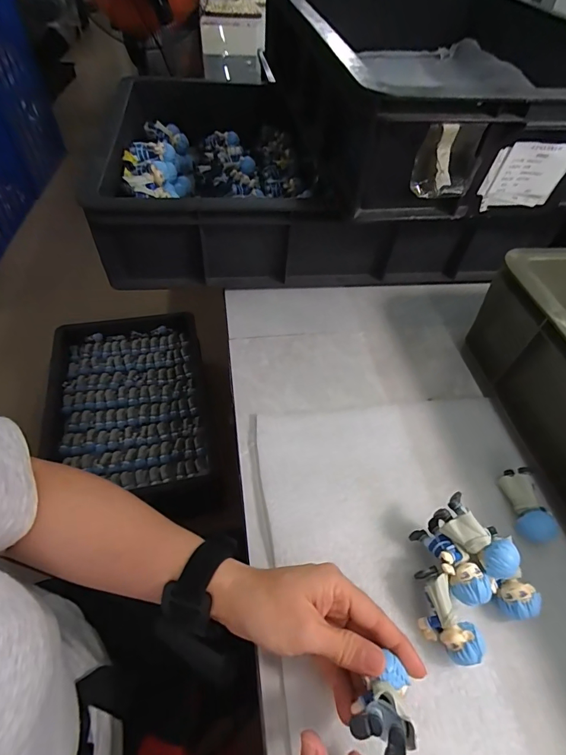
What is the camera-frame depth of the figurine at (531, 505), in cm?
34.5
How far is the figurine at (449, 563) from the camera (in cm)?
29.9
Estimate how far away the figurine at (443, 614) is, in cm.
28.5
